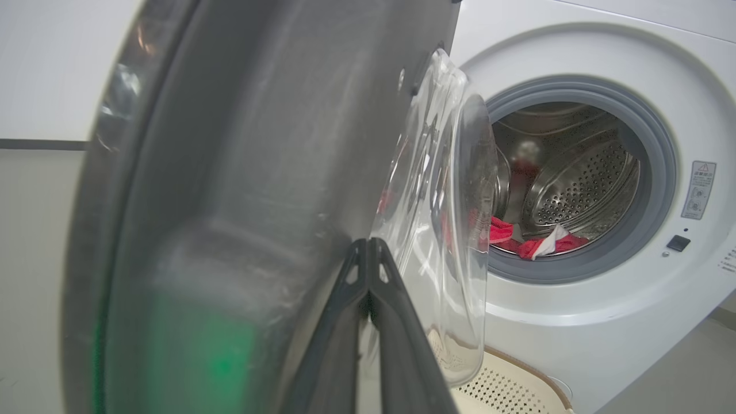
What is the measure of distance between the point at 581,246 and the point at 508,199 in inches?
13.08

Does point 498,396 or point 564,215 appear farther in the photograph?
point 564,215

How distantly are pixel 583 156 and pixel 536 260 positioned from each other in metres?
0.36

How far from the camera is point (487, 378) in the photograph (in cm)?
60.3

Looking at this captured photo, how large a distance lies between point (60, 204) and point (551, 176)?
1.57 meters

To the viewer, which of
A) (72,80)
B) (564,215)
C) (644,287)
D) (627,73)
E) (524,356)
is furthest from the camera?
(72,80)

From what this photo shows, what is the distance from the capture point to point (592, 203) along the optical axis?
73.4 centimetres

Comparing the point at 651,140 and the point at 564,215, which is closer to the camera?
the point at 651,140

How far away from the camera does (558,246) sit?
0.55 metres

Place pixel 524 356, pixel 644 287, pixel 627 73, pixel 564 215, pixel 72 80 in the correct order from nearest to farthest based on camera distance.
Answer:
1. pixel 627 73
2. pixel 644 287
3. pixel 524 356
4. pixel 564 215
5. pixel 72 80

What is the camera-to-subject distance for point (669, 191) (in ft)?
1.24

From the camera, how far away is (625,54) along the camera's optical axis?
34.1 centimetres

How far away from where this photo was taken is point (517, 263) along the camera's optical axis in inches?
21.01

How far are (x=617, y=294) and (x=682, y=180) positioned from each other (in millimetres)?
205

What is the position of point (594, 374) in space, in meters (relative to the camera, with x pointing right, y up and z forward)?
(0.434, -0.293, 0.520)

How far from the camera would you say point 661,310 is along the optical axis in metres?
0.43

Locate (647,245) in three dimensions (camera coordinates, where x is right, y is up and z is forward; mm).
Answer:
(435, -36, 420)

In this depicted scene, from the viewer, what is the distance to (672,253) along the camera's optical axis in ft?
1.33

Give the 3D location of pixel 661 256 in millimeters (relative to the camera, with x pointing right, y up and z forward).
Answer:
(454, -52, 415)

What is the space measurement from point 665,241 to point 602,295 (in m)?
0.13

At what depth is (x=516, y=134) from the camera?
747mm

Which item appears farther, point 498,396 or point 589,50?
point 498,396

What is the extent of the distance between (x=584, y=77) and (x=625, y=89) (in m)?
0.05
